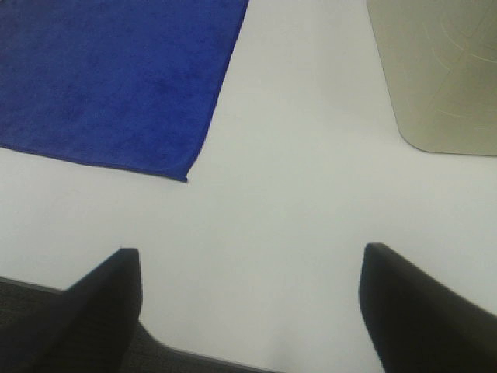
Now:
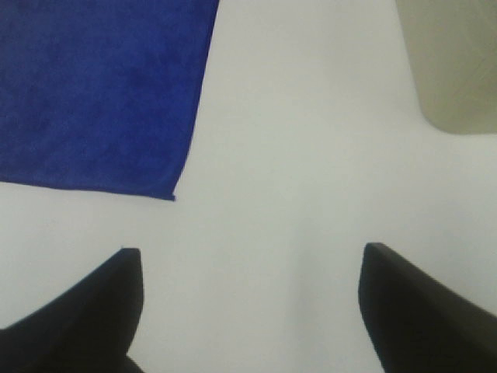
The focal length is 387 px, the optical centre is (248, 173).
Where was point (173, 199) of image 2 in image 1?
[186, 181]
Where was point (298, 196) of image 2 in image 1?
[297, 187]
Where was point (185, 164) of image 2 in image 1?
[199, 155]
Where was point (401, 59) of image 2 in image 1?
[382, 95]
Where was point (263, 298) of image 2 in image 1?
[262, 268]
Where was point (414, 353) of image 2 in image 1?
on the gripper
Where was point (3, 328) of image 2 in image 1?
[10, 278]
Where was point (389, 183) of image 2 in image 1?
[374, 182]
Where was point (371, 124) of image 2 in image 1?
[359, 138]
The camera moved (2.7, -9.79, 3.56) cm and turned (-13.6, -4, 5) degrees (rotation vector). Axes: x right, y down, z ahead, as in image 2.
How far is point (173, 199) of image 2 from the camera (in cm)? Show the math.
Match in image 1: (186, 181)
Lens distortion: small
With the camera's turn undone = (186, 181) rotated by (13.6, 4, -5) degrees = (209, 93)
Shift in y = 93 − 199 = -106 px
Pixels from centre = 93 − 173 = -80 px
Depth = (focal length × move down − pixels from centre × move ahead) / shift = (387 × (-9.79) − (-80) × 3.56) / (-106) = (-3788.73 − (-284.8)) / (-106) = -3503.93 / (-106) = 33.1 cm
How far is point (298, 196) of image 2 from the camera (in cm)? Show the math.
Match in image 1: (297, 187)
Lens distortion: small
With the camera's turn undone = (297, 187) rotated by (13.6, 4, -5) degrees = (323, 88)
Shift in y = 88 − 196 = -108 px
Pixels from centre = 88 − 173 = -85 px
Depth = (focal length × move down − pixels from centre × move ahead) / shift = (387 × (-9.79) − (-85) × 3.56) / (-108) = (-3788.73 − (-302.6)) / (-108) = -3486.13 / (-108) = 32.3 cm
